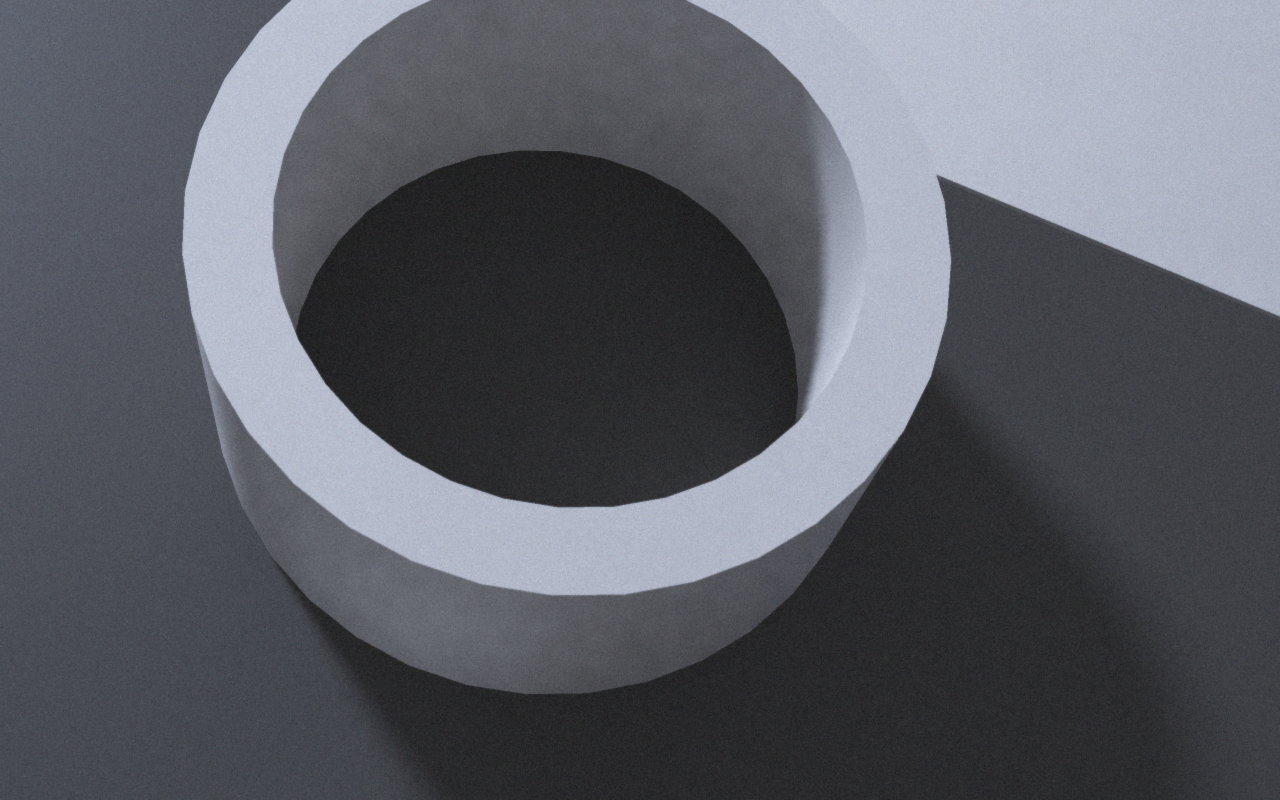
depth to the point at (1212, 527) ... 30 centimeters
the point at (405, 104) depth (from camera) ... 29 centimeters
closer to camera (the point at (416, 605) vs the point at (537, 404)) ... the point at (416, 605)
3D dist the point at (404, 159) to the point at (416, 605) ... 8 centimeters
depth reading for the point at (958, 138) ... 112 centimeters
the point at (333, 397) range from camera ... 24 centimeters
